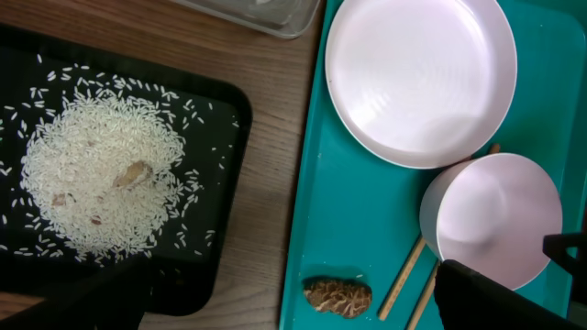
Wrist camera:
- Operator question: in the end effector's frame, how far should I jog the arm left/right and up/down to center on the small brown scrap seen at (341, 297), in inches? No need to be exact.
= 2 to the right, 6 down
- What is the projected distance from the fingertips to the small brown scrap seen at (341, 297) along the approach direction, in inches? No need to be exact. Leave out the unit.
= 5
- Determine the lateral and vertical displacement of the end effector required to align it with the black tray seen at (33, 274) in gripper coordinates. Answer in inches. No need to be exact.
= 8 to the left, 5 down
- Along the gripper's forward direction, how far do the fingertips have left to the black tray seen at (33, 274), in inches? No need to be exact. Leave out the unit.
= 4
